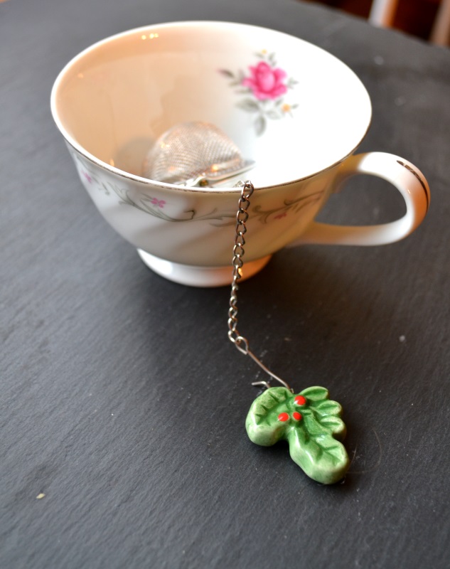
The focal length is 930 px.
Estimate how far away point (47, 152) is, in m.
0.351
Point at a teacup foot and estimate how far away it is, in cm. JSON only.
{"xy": [200, 272], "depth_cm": 29.8}
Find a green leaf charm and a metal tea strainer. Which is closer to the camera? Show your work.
Green leaf charm: pixel (302, 429), depth ≈ 25.5 cm
Metal tea strainer: pixel (195, 156), depth ≈ 30.8 cm
Comparison: 25.5 < 30.8
Answer: green leaf charm
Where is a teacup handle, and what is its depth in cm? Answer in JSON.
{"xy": [383, 230], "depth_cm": 28.7}
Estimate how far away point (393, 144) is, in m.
0.371
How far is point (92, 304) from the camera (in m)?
0.293
